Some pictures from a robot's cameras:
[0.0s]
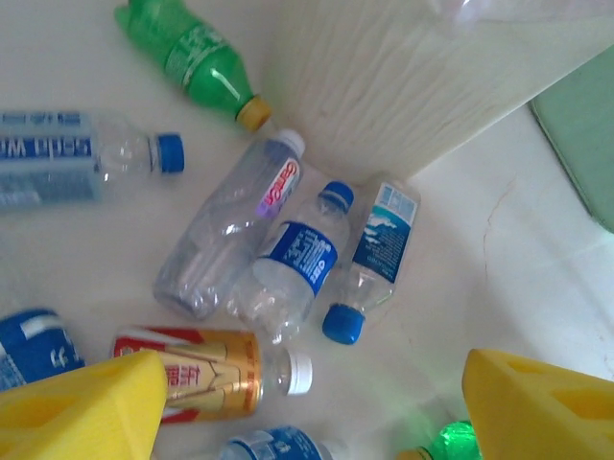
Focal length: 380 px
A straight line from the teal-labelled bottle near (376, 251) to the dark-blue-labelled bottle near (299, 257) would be 6.9cm long.
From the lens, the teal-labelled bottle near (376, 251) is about 31.1cm away.
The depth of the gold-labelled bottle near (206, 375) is 23.1cm.
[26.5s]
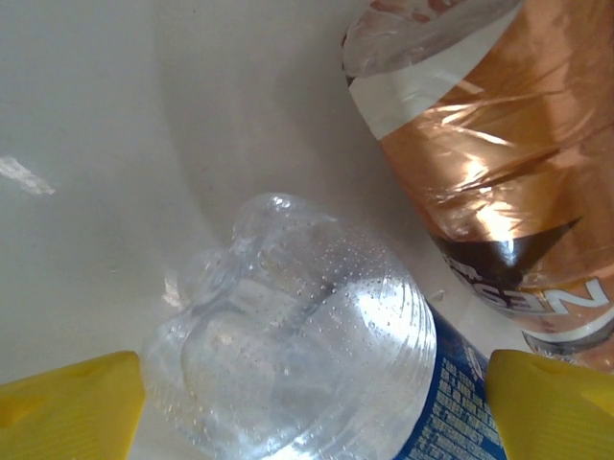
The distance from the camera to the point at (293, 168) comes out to 11.4cm.
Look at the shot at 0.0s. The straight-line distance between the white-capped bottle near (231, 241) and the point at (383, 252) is 12.4cm.
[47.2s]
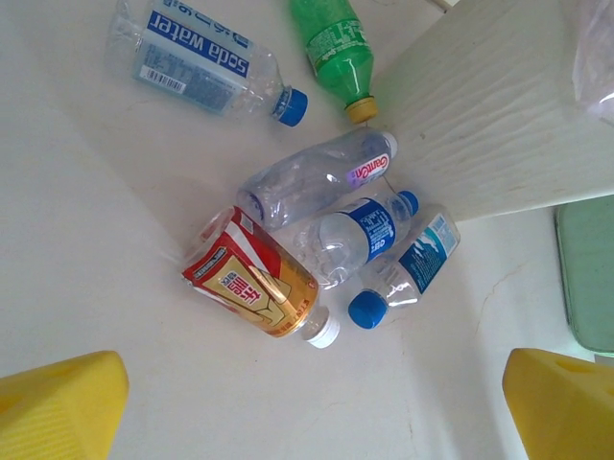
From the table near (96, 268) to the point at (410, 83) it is 32.5cm.
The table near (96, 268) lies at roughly 26.0cm from the camera.
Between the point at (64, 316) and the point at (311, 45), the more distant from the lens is the point at (311, 45).
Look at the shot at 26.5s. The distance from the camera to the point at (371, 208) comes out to 12.5cm.
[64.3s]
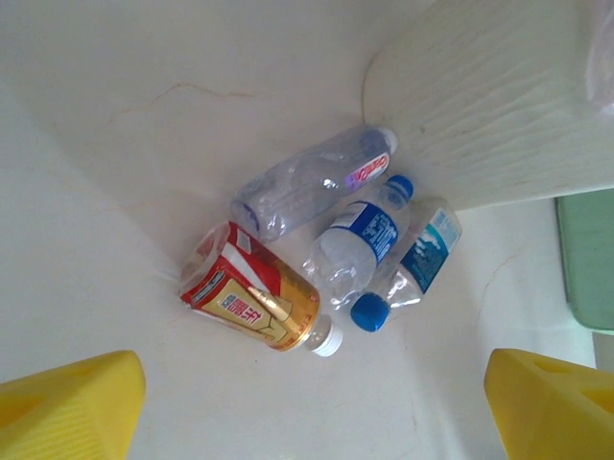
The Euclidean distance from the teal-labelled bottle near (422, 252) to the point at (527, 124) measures 13.7cm.
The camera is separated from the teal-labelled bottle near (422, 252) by 35.3cm.
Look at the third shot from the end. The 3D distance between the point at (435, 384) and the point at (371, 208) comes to 5.8cm.
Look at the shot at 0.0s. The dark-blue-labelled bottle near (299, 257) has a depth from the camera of 28.1cm.
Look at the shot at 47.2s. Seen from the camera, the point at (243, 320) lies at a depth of 30.8cm.
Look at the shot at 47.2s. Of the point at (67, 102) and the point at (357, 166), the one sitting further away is the point at (357, 166).
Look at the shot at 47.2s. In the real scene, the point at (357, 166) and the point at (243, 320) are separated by 16.7cm, point to point.
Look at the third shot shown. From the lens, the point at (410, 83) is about 37.6cm away.
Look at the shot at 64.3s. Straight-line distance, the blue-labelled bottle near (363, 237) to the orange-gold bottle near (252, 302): 11.2cm.
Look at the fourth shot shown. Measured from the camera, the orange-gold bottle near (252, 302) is 25.1cm away.
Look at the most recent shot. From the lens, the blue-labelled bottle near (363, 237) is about 31.3cm away.
